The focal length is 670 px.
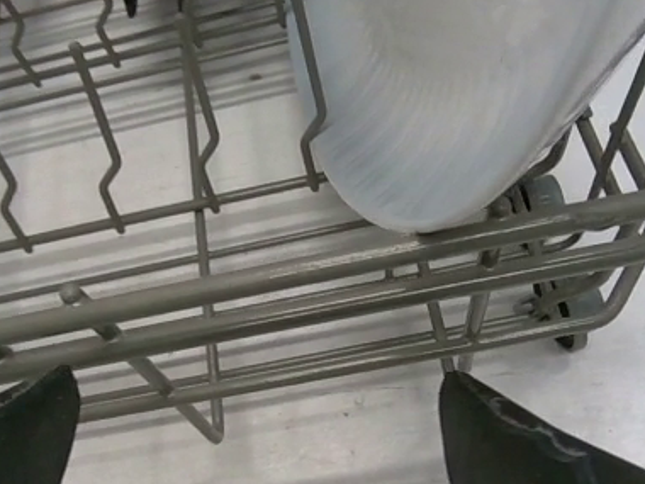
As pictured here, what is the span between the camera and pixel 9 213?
33.3 cm

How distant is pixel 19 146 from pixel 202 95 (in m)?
0.11

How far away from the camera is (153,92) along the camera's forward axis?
0.38 metres

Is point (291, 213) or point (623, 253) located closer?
point (623, 253)

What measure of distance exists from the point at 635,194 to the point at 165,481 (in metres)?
0.21

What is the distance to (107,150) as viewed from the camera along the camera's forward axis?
0.36 meters

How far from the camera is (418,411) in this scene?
0.884 feet

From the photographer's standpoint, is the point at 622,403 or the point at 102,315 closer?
the point at 102,315

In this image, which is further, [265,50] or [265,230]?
[265,50]

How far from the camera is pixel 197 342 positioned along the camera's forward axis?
0.15 meters

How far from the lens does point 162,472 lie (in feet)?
0.88

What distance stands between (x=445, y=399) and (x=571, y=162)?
218 mm

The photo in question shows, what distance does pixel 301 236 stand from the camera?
315 millimetres

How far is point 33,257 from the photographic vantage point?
1.083 feet

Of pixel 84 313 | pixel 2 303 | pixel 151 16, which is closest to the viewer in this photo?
pixel 84 313

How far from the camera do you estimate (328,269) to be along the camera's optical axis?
0.463 ft

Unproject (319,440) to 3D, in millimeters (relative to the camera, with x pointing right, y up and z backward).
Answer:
(-1, -82, -268)

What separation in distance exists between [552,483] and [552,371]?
19.7 centimetres

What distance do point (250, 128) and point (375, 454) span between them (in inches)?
7.16

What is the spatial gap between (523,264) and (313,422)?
0.14 metres

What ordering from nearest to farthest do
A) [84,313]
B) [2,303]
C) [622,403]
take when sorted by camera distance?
[84,313] < [622,403] < [2,303]

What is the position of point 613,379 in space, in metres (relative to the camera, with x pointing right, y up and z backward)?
(0.117, -0.055, -0.268)

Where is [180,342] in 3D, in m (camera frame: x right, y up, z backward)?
(-0.033, -0.024, -0.153)
